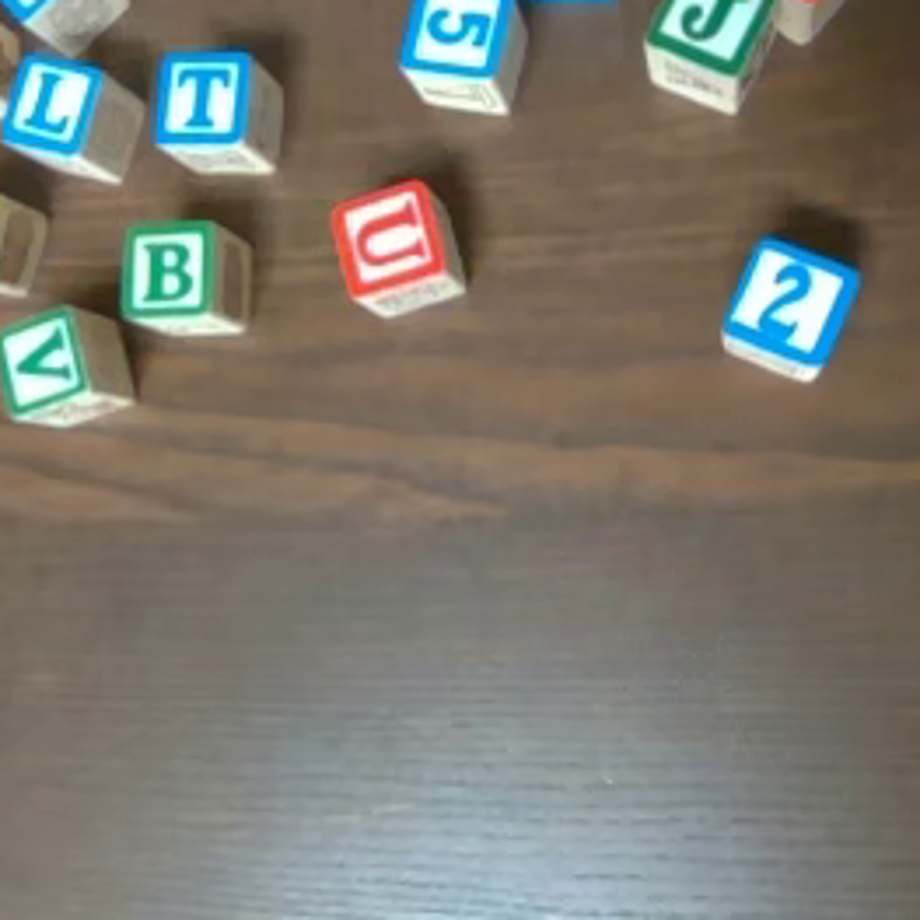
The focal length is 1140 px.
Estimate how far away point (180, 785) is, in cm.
36.9
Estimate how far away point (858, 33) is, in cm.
34.7
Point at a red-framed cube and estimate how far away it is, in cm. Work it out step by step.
Location: (393, 243)
Opposite edges: (344, 268), (451, 232)
Apparent span = √((451 - 344)² + (268 - 232)²) = 113 px
Real span ≈ 3.4 cm
Depth = focal length × real span / apparent span = 1140 × 3.4 / 113 = 34.3 cm
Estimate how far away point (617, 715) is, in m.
0.343
